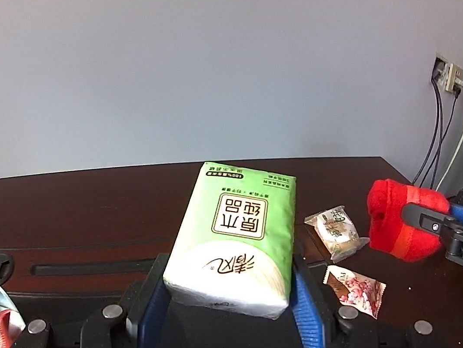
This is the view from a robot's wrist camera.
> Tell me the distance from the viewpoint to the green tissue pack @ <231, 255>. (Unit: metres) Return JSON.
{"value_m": 0.102}
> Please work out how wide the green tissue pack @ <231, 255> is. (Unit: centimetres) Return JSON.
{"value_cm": 4.8}
